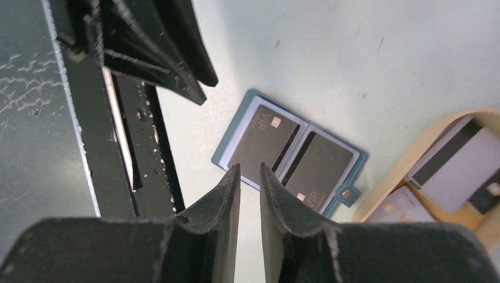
how much further does the gripper need to advance to be level with the dark card near (322, 160) Approx. 82 millimeters
What's the forward offset of the black card near (267, 137) from the fingertips along the tool axis? Approx. 109 millimeters
For the dark card near (322, 160), what's the left/right correction for the gripper? Right 81 millimeters
